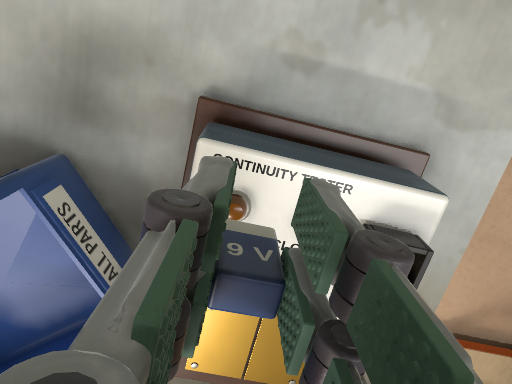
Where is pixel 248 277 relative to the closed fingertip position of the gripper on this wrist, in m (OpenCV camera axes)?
(-0.003, 0.010, 0.001)

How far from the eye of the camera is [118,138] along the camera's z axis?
28.0 centimetres

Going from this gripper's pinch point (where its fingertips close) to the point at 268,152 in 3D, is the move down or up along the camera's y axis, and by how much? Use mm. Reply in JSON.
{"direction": "up", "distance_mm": 44}

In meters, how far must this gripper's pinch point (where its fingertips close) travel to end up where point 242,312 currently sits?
0.025

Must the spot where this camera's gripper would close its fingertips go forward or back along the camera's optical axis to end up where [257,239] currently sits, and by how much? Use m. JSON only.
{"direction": "forward", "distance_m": 0.028}

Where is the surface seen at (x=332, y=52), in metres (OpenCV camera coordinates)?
(0.055, -0.100, 0.263)

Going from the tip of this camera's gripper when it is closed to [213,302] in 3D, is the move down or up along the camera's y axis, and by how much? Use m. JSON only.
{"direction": "down", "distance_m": 0.019}

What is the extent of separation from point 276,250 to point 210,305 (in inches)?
1.39

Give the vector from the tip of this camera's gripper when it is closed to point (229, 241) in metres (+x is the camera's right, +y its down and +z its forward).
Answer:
(-0.011, 0.000, 0.021)

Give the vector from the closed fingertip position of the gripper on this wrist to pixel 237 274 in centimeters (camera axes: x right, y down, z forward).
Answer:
(-0.7, 0.9, 0.1)

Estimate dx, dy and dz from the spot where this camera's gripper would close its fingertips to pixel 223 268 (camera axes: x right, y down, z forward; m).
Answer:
(-0.012, 0.006, 0.001)

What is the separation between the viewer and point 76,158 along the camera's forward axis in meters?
0.285

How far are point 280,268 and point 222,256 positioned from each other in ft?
0.073

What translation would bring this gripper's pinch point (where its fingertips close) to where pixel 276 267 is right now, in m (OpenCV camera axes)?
(0.007, 0.008, 0.010)

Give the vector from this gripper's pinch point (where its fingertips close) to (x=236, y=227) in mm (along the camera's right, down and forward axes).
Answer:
(-9, -5, 34)

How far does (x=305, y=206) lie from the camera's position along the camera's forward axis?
12.6 cm

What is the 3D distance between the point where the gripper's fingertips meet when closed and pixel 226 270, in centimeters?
1.3

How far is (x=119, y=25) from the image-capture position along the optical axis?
0.254 m

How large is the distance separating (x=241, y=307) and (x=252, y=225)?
0.145ft

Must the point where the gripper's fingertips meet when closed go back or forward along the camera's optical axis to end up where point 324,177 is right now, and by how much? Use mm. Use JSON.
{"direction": "forward", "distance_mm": 91}
